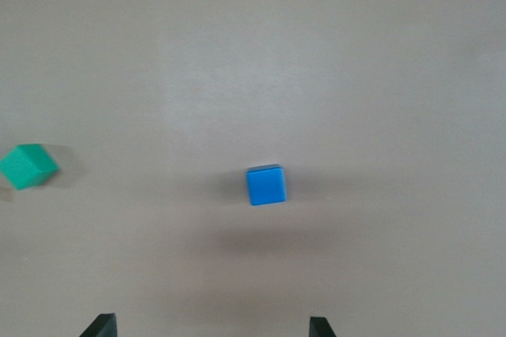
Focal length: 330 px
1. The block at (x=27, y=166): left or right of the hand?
Left.
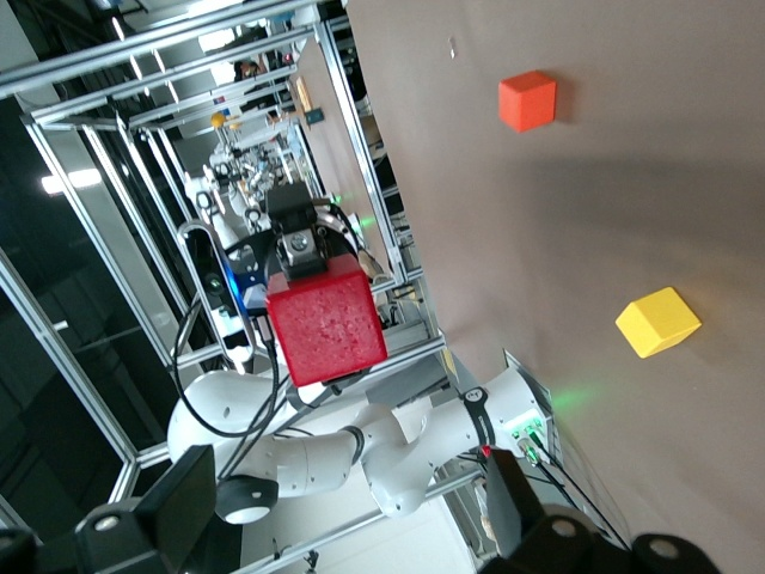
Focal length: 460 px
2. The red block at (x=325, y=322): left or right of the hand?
Left.
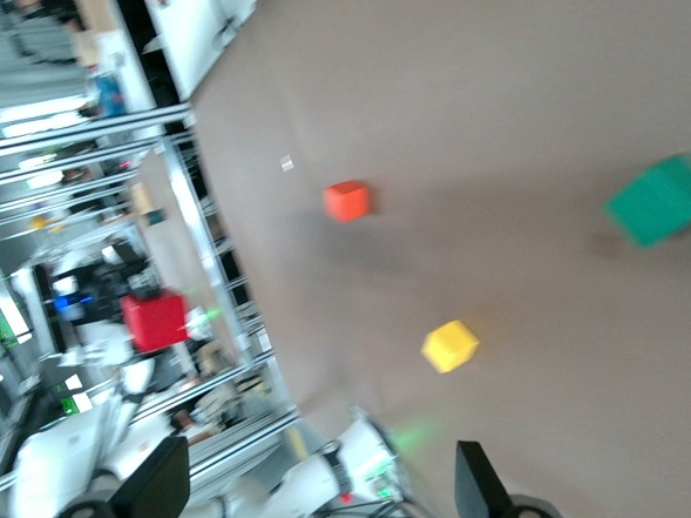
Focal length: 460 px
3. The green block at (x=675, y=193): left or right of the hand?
Right.
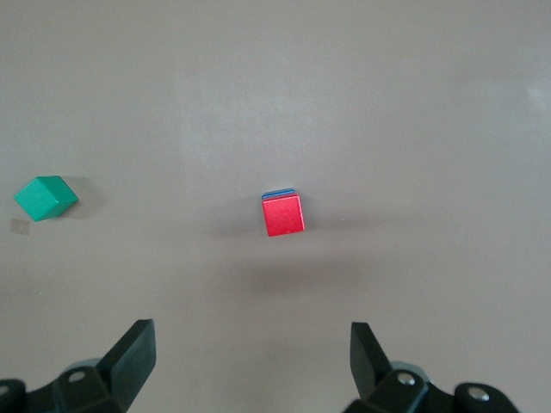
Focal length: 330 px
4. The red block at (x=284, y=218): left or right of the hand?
Right.
